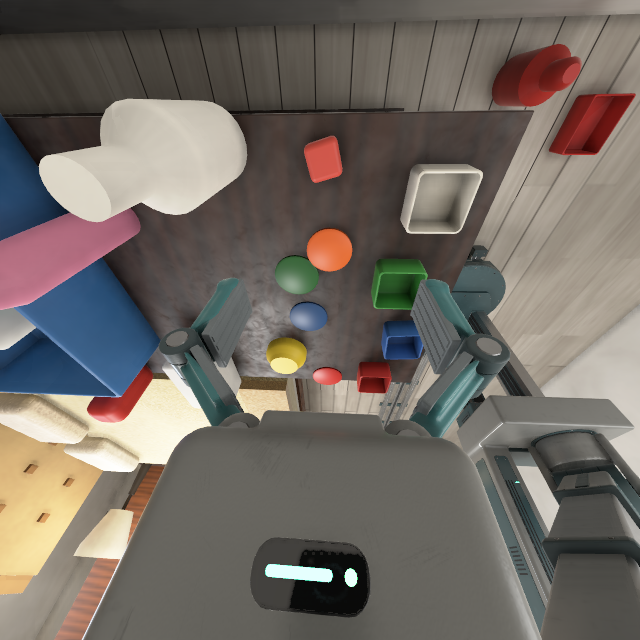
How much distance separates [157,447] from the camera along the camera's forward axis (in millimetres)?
2156

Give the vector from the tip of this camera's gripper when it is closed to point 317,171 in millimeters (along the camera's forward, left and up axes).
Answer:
(215, 9, 209)

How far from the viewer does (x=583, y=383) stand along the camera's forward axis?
6.056 feet

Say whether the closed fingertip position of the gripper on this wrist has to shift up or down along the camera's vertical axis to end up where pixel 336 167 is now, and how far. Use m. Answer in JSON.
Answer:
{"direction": "up", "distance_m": 0.212}

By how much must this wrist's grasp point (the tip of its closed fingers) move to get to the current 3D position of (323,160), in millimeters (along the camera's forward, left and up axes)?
(205, 1, 219)

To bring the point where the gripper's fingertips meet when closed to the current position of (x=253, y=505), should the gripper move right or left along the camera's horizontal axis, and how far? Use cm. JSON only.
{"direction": "left", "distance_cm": 1.8}

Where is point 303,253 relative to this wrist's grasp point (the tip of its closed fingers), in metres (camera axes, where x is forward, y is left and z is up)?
(0.339, 0.039, 0.121)

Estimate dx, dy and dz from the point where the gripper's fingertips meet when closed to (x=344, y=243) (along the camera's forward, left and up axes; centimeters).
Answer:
(30.9, -4.1, 13.2)

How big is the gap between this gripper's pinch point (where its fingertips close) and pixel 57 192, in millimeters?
216

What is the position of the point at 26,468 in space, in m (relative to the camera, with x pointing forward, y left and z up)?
(1.911, 2.410, -1.219)

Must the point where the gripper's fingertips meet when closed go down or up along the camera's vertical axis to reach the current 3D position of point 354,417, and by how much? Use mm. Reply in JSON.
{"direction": "down", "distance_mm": 40}

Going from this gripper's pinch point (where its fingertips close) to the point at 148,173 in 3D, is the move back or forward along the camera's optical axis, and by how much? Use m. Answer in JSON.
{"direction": "forward", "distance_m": 0.071}

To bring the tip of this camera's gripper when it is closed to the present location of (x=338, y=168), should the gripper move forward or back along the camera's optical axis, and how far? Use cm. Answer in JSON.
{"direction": "forward", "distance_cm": 21.1}

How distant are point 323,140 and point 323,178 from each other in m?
0.046

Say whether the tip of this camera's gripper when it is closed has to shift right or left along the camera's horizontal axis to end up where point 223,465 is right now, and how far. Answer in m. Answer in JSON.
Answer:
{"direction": "left", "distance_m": 0.026}

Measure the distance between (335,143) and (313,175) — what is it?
0.165 feet

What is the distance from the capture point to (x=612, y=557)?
223 millimetres

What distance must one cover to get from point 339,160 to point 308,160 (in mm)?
46

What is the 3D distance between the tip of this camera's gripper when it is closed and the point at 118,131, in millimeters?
242

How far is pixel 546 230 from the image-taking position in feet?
4.075
